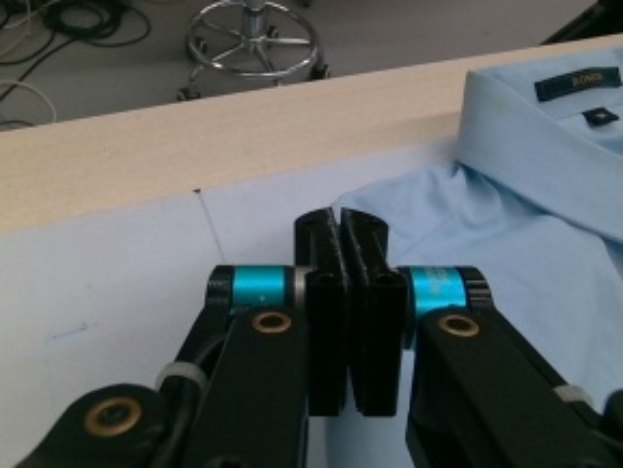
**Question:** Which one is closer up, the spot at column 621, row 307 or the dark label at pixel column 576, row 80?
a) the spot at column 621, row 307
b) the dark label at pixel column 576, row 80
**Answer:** a)

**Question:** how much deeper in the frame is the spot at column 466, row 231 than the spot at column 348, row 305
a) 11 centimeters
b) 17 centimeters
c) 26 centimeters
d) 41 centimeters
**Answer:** a)

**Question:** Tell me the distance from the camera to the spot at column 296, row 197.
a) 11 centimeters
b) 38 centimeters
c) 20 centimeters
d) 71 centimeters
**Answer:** c)

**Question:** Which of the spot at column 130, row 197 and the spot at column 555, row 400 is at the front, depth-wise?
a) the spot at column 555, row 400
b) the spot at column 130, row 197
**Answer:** a)

